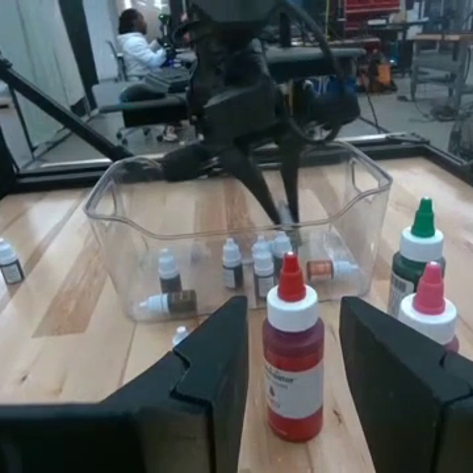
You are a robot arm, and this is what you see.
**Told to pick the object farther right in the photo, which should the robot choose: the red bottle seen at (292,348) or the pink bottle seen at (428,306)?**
the pink bottle

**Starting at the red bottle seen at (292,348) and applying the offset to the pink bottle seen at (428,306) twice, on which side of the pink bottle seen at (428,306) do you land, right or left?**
right

